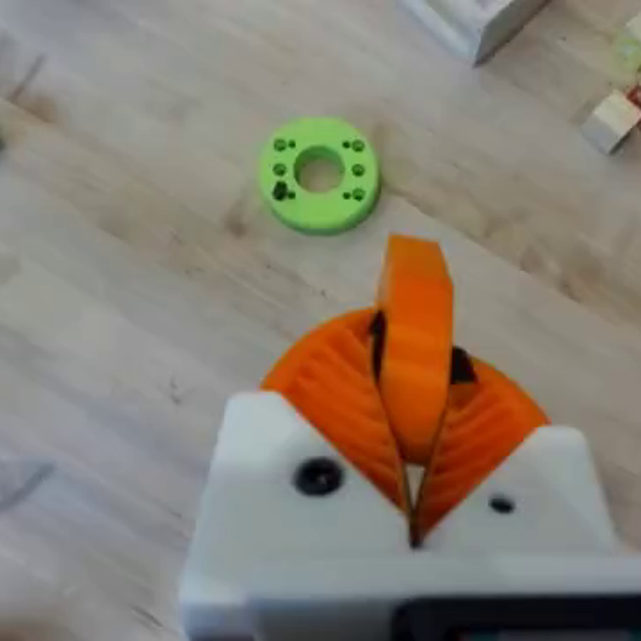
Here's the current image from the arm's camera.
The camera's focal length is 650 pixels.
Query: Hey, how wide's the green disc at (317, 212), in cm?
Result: 8.5 cm
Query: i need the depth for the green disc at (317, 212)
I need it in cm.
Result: 47.0 cm
